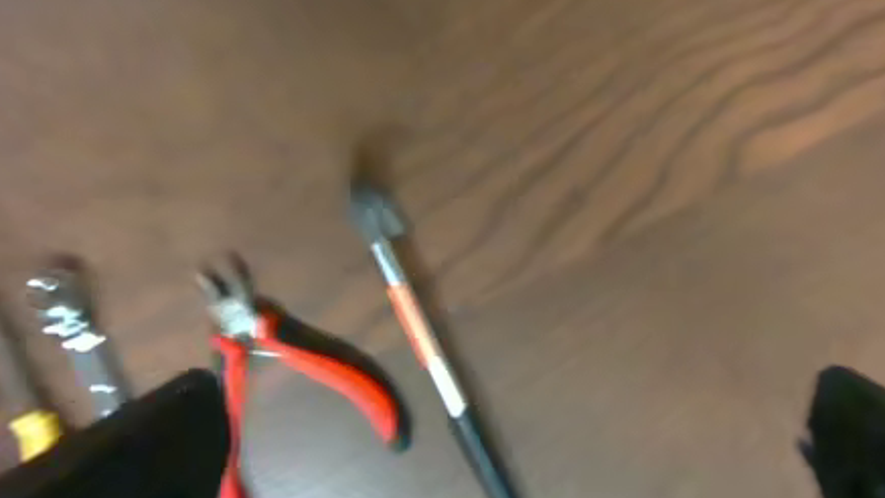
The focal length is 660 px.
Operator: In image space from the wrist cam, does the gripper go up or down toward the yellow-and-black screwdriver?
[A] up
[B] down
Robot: [B] down
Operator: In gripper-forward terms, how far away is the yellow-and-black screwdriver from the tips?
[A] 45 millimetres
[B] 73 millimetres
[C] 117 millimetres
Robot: [C] 117 millimetres
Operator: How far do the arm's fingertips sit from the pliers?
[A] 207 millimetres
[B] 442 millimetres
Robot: [A] 207 millimetres
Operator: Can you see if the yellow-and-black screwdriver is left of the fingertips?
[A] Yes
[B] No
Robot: [A] Yes
